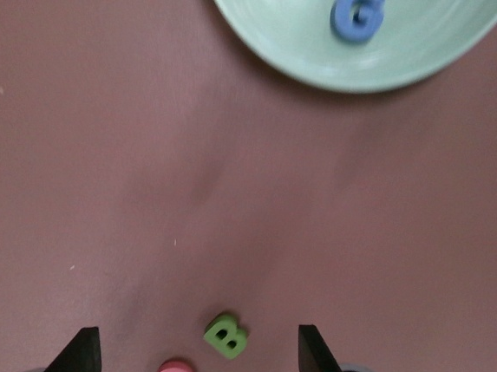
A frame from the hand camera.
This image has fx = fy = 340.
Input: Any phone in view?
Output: no
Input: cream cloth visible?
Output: no
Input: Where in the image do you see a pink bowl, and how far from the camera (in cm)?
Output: I don't see a pink bowl.
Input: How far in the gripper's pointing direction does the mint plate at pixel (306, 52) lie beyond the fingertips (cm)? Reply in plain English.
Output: It's 5.9 cm.
